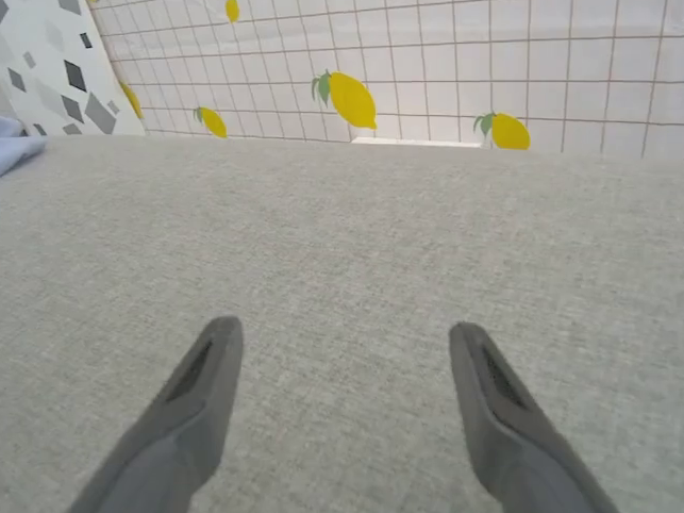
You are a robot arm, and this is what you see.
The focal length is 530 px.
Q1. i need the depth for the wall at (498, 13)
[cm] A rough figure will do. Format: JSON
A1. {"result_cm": 70}

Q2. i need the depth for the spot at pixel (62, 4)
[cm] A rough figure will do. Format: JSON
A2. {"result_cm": 112}

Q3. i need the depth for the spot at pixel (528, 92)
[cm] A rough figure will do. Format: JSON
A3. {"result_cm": 73}

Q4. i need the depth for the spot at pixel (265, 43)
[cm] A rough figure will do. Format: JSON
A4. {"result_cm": 91}

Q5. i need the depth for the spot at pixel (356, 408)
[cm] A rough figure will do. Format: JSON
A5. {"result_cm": 13}

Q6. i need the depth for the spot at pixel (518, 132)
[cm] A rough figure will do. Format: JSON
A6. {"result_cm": 77}

